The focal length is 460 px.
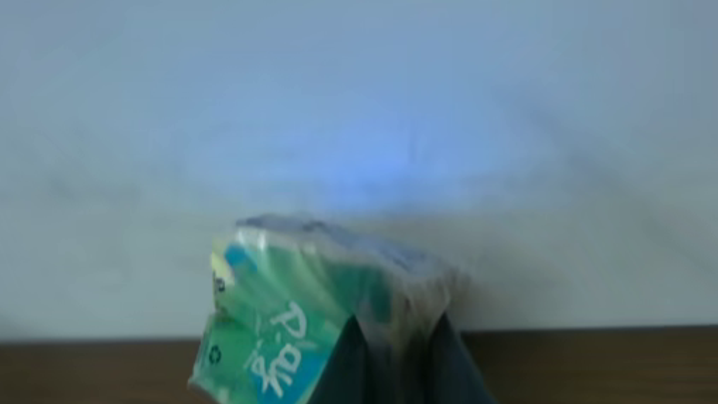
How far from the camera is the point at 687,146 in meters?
0.224

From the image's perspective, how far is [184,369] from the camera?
339 mm

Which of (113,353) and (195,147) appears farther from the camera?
(113,353)

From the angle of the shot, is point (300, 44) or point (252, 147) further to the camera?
point (252, 147)

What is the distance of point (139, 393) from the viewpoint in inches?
12.93

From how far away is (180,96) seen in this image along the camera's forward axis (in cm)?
22.4

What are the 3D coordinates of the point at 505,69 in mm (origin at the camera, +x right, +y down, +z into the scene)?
(68, -61, 206)

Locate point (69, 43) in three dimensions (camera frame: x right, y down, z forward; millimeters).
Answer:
(-130, -72, 212)

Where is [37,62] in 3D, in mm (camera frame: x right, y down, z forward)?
(-149, -65, 219)

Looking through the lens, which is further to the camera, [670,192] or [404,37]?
[670,192]

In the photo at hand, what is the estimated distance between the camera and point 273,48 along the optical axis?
0.207m

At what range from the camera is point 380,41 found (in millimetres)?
201

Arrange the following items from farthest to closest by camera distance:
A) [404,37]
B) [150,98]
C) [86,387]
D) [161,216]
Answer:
[86,387] > [161,216] > [150,98] > [404,37]

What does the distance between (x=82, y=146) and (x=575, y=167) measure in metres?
0.260

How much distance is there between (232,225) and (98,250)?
0.093m

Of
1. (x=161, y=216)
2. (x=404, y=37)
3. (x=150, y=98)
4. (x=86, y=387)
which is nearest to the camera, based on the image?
(x=404, y=37)

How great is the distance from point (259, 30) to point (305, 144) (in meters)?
0.060

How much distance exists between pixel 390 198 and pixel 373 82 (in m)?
0.069

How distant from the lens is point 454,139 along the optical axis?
0.751 ft

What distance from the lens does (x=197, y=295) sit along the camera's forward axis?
319 millimetres

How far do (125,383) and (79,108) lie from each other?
0.669 ft

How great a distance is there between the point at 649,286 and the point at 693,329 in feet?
0.239

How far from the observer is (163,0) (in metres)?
0.198
